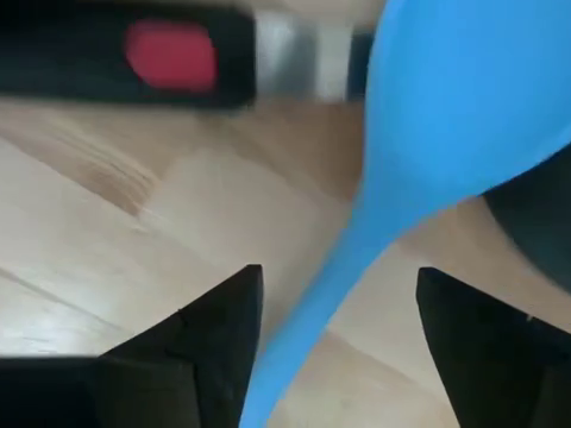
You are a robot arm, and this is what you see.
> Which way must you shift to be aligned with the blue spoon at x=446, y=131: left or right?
Right
